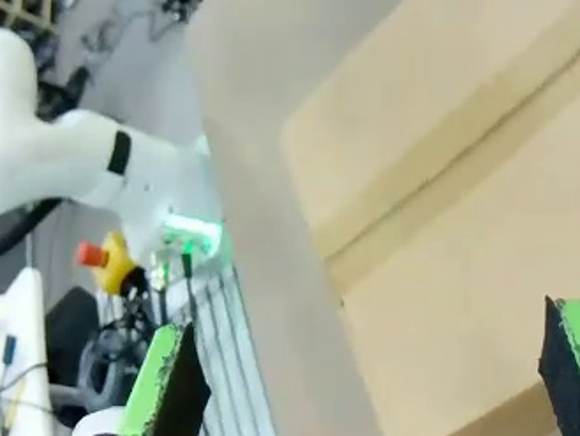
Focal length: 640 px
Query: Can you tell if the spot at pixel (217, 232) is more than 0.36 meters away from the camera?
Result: Yes
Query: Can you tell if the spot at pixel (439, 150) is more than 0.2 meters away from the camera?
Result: Yes
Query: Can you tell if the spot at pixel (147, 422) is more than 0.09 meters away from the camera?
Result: Yes
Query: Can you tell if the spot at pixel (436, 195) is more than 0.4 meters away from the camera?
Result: No
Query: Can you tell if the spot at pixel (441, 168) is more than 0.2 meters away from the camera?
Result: Yes
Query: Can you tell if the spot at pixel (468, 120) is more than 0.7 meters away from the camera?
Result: No
